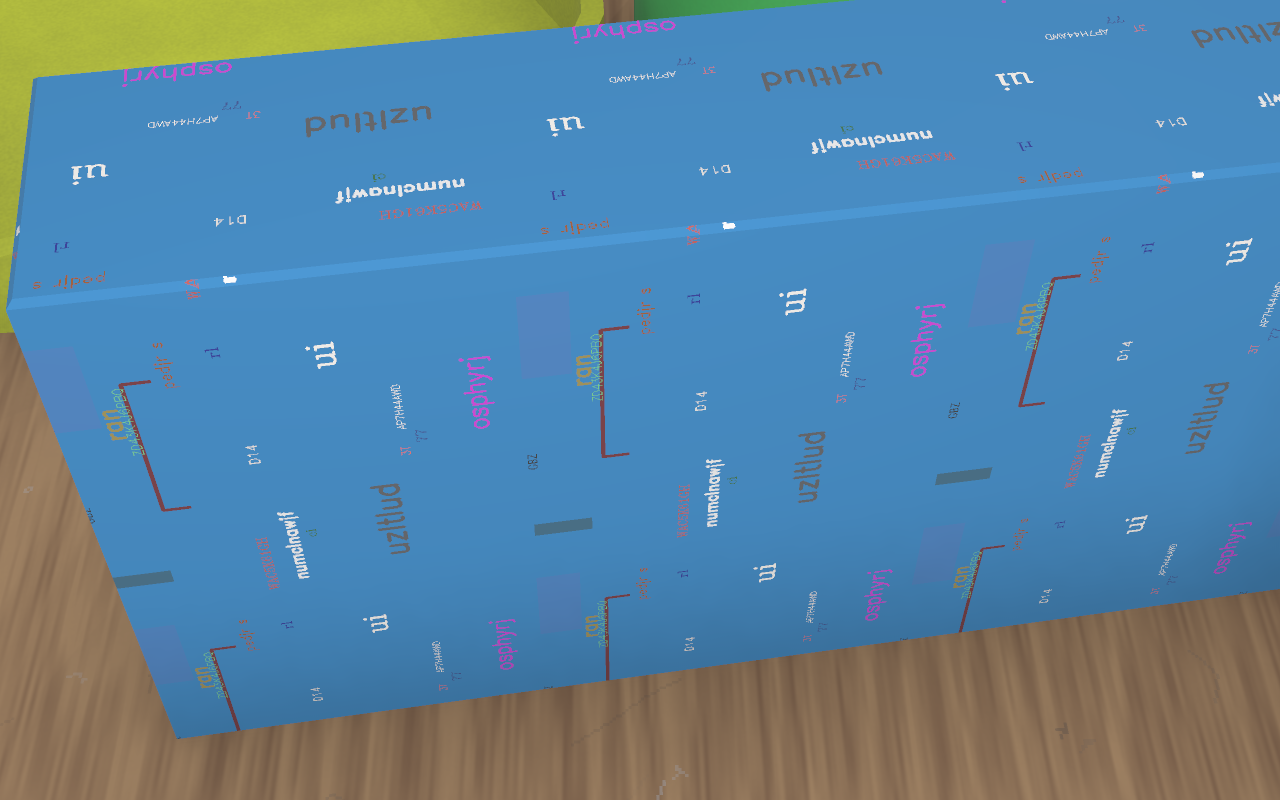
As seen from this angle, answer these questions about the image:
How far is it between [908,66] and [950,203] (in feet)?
0.079

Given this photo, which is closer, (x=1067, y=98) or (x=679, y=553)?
(x=1067, y=98)

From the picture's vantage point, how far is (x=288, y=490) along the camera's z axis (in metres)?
0.209

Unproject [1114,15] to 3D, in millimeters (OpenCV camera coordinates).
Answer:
(60, -48, 213)

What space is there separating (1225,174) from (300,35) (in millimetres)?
217

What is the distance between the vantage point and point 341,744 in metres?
0.248

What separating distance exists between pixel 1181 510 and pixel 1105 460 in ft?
0.067

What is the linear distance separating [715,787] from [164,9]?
0.213 m

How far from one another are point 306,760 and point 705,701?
5.9 centimetres

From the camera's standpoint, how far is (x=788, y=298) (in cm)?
19.8

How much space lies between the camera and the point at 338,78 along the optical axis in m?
0.204

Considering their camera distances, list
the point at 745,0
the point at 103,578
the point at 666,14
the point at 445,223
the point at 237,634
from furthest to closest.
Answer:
the point at 666,14 → the point at 745,0 → the point at 103,578 → the point at 237,634 → the point at 445,223

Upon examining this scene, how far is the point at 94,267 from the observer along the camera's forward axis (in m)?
0.183

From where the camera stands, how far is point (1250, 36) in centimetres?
21.0

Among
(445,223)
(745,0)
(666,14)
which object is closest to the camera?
(445,223)

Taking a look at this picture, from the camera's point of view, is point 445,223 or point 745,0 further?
point 745,0

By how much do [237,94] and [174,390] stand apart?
3.7cm

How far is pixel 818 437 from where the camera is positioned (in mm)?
218

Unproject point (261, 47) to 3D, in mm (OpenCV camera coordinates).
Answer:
(-78, -73, 351)

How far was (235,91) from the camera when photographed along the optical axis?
0.203 m

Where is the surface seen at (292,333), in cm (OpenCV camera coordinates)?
(-3.9, -0.7, 18.9)

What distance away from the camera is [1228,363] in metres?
0.220

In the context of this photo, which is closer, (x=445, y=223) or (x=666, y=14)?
(x=445, y=223)
